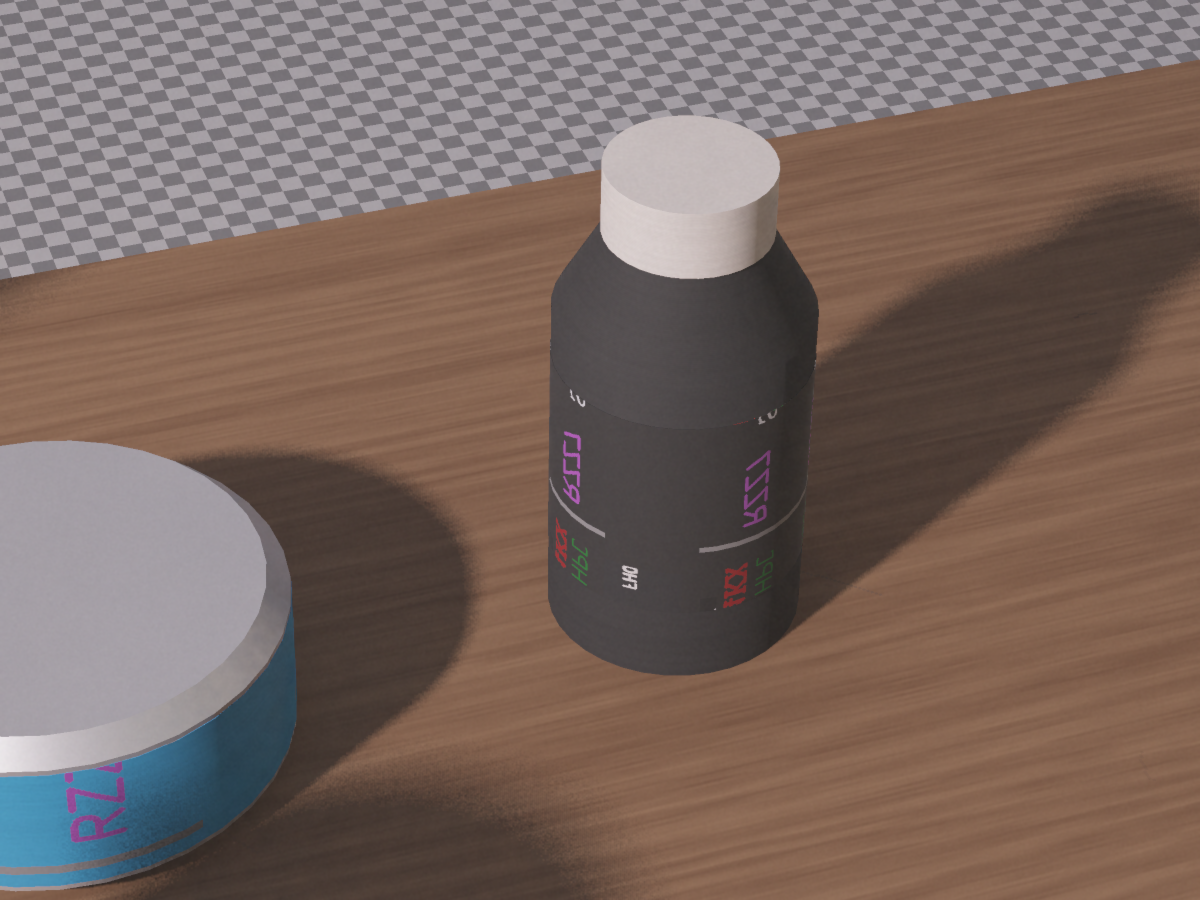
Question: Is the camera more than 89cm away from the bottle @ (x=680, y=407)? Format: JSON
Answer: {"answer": false}

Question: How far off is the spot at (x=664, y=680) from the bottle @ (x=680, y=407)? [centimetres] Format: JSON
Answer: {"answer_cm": 6.1}

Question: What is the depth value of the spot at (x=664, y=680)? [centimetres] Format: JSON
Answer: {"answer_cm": 61.3}

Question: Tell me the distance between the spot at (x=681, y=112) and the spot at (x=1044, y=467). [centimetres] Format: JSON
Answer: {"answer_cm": 165.8}

